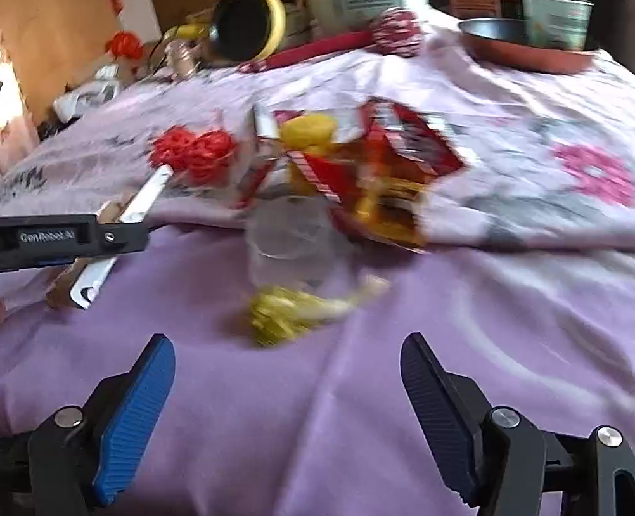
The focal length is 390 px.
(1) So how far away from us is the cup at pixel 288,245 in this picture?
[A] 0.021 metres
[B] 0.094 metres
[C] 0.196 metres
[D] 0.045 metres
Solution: C
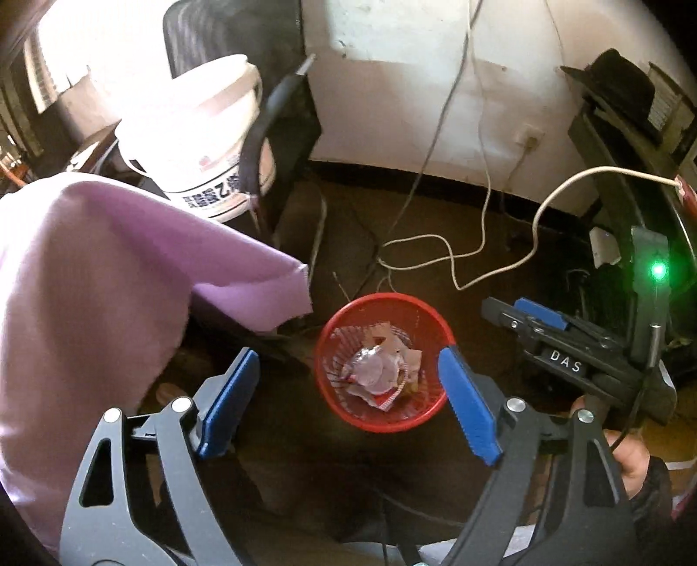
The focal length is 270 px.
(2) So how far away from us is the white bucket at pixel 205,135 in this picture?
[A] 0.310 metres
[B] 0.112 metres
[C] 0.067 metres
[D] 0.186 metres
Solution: A
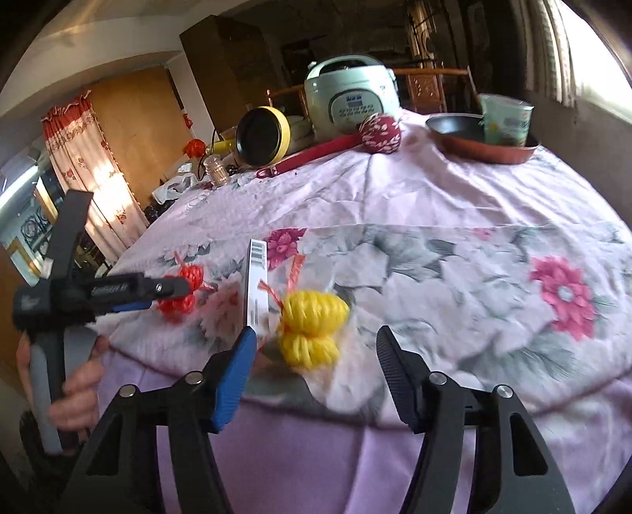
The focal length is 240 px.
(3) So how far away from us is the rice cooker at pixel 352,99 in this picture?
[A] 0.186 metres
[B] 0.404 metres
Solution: B
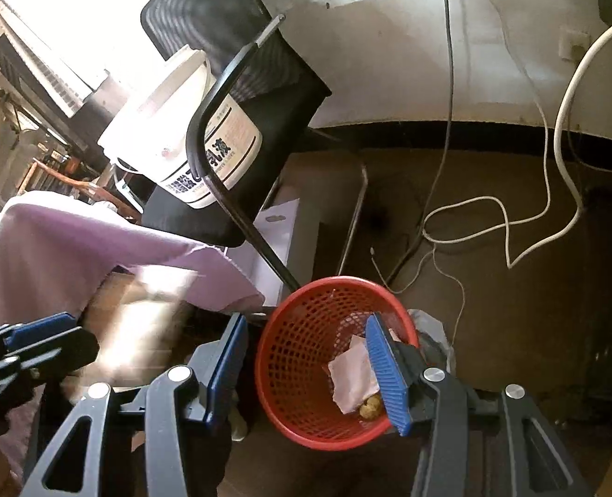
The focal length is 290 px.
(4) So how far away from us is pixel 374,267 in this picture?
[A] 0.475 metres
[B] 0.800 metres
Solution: B
